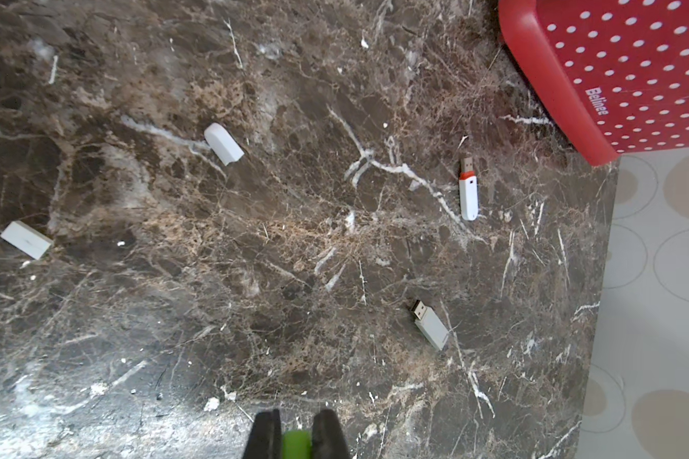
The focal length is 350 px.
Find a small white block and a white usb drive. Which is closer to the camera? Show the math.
Small white block: at (19, 233), depth ≈ 14.1 cm
White usb drive: at (467, 178), depth ≈ 31.9 cm
Comparison: 14.1 < 31.9
Closer: small white block
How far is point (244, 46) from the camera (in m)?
0.205
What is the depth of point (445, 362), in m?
0.331
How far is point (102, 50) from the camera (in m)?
0.167
